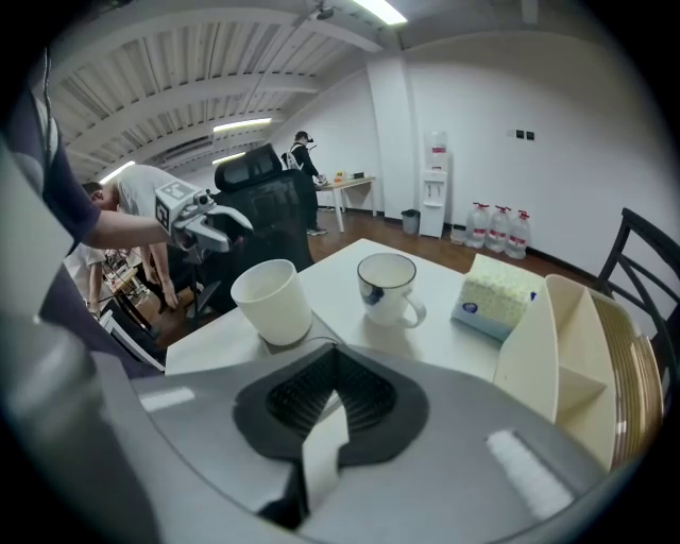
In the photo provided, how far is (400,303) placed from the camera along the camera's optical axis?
0.19m

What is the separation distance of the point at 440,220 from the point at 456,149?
90.4cm

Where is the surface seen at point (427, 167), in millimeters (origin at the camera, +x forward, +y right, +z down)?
(1547, 1035, -1161)

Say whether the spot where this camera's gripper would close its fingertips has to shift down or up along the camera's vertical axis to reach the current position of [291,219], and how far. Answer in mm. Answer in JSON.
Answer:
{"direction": "up", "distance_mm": 274}

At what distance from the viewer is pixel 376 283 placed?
0.25 meters

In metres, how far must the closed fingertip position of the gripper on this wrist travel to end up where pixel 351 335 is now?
0.14

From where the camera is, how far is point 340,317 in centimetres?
26.7

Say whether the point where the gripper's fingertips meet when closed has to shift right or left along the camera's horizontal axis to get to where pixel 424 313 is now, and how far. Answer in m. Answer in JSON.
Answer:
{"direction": "right", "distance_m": 0.107}

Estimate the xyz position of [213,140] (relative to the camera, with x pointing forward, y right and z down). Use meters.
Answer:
(3.173, -3.612, -3.649)

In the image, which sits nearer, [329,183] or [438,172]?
[438,172]

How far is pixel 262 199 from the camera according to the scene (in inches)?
25.65

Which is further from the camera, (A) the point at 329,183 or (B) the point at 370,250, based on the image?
(A) the point at 329,183

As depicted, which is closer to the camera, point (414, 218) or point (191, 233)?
point (191, 233)

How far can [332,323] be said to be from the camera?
259 mm

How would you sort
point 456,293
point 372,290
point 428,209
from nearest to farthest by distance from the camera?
point 372,290 → point 456,293 → point 428,209

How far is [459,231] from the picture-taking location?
160.3cm

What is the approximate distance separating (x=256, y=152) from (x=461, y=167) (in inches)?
83.69

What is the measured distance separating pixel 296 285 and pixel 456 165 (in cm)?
230.3

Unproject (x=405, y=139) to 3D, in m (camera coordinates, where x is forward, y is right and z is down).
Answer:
(1.727, 0.897, -1.713)

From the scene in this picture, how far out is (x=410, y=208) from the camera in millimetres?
2172

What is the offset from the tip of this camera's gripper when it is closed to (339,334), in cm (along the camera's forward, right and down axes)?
(13.3, 0.9, 5.2)

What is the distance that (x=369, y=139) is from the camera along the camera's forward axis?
7.323ft

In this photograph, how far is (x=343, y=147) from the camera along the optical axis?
8.606 feet

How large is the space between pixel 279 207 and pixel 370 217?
238.4 centimetres

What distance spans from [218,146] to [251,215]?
5563mm

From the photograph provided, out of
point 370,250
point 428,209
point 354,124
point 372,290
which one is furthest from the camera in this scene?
point 354,124

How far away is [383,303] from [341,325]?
93 millimetres
